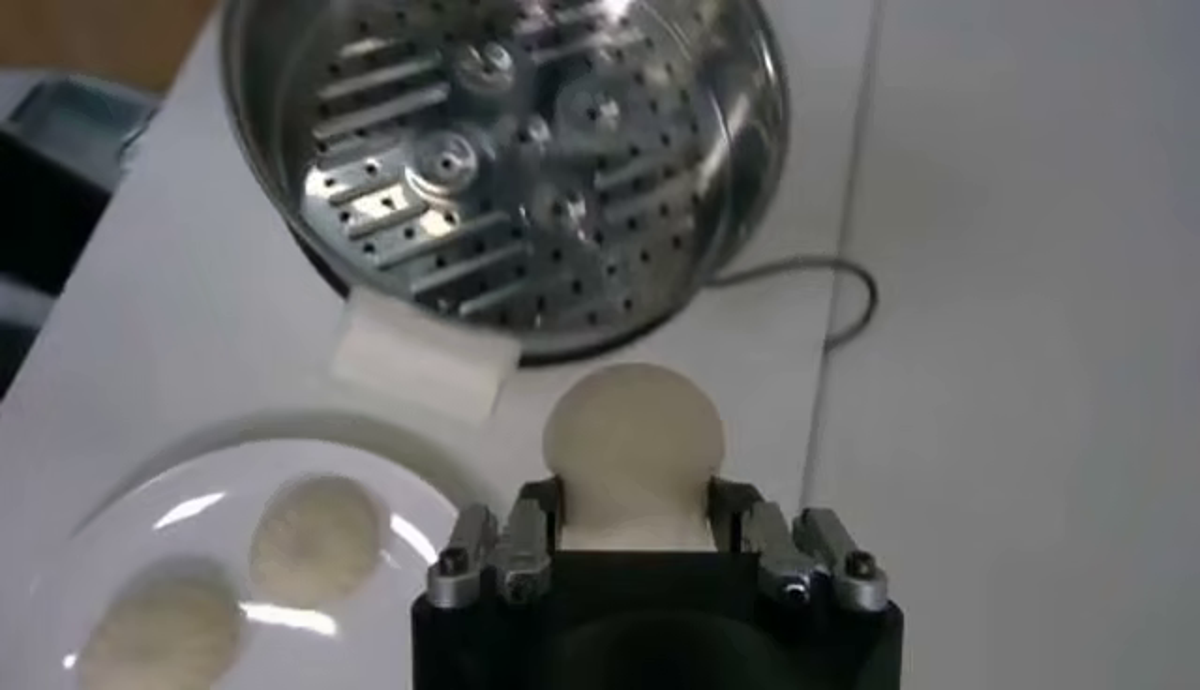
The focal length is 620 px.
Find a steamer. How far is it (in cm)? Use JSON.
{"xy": [505, 162], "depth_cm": 38.6}
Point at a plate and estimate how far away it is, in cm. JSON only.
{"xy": [188, 497], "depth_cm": 41.9}
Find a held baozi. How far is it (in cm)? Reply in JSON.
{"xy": [632, 450], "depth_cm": 23.0}
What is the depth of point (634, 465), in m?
0.23
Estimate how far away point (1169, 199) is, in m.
0.71
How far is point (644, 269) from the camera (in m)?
0.39
